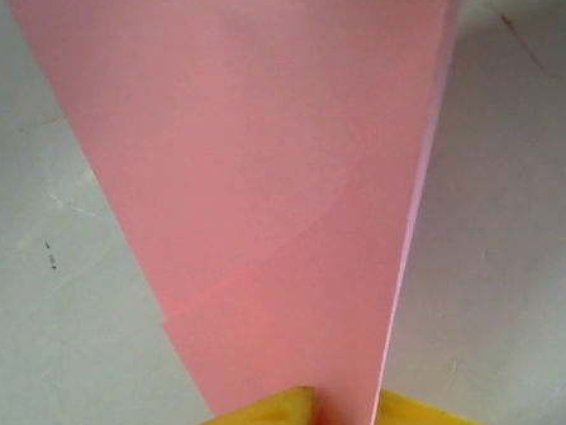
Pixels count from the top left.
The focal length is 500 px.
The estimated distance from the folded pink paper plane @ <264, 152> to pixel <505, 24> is 6.0 centimeters.
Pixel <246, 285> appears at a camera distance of 11.3 centimeters.
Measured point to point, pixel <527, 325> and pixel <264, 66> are 8.1 centimeters apart.
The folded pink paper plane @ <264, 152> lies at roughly 11.3 centimeters from the camera.
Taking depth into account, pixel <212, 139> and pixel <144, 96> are 2.0 centimeters apart.
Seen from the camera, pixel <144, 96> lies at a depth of 12.0 centimeters.
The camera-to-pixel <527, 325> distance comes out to 10.0 centimeters.
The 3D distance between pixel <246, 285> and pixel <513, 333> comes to 5.9 centimeters.
